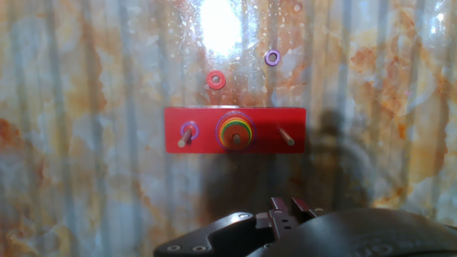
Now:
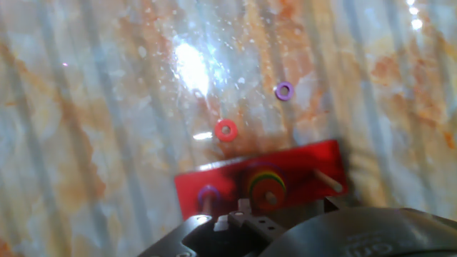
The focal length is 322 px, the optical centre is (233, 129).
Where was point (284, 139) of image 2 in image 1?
[263, 99]
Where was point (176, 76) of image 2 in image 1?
[183, 23]
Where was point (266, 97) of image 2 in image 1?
[256, 59]
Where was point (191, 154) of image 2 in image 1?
[183, 93]
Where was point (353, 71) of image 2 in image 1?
[335, 54]
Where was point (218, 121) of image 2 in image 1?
[211, 70]
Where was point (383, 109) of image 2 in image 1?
[352, 92]
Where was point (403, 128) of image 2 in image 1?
[365, 112]
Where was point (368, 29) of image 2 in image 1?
[358, 20]
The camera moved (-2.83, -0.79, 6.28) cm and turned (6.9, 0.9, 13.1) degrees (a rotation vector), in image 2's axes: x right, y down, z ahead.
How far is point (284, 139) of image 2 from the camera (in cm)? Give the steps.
In image 1: (263, 99)
Lens distortion: small
Corrected for the turn = (263, 99) rotated by (-6.9, -0.9, -13.1) degrees = (255, 132)
Disparity in x = 255 - 284 = -29 px
Pixels from centre = 255 - 233 = 22 px
Depth = (focal length · move right - pixels from centre · move ahead) / disparity = (322 · (-2.83) - 22 · 6.28) / (-29) = (-911.26 - 138.16) / (-29) = -1049.42 / (-29) = 36.2 cm
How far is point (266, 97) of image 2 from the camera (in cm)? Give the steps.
In image 1: (256, 59)
Lens distortion: small
Corrected for the turn = (256, 59) rotated by (-6.9, -0.9, -13.1) degrees = (239, 96)
Disparity in x = 239 - 266 = -27 px
Pixels from centre = 239 - 233 = 6 px
Depth = (focal length · move right - pixels from centre · move ahead) / disparity = (322 · (-2.83) - 6 · 6.28) / (-27) = (-911.26 - 37.68) / (-27) = -948.94 / (-27) = 35.1 cm
